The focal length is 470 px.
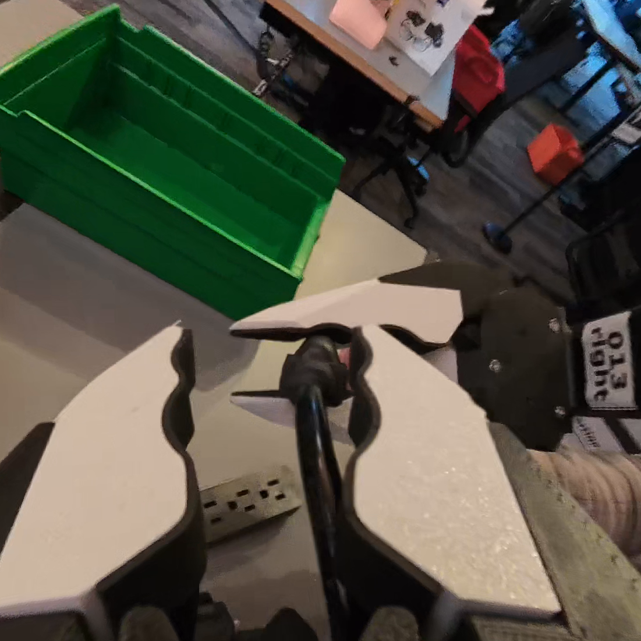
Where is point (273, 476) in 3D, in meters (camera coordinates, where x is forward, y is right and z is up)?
(0.383, -0.042, -0.134)

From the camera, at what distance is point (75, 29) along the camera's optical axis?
1.417 ft

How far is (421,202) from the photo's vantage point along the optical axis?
303.8 centimetres

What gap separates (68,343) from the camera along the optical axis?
36.8 cm

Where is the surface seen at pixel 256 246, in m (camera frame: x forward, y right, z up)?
(0.550, -0.078, 0.082)

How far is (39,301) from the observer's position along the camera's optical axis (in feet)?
1.23

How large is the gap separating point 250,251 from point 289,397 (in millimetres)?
251

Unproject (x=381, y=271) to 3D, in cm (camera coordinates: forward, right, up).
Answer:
(65.2, 7.7, 6.1)

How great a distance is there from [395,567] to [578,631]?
2.3 cm

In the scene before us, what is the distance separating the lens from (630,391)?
197 millimetres

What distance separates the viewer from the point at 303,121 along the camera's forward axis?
1.86m

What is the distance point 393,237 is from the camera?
0.71 metres

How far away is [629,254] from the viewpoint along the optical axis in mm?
2503

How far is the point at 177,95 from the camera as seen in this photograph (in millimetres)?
528
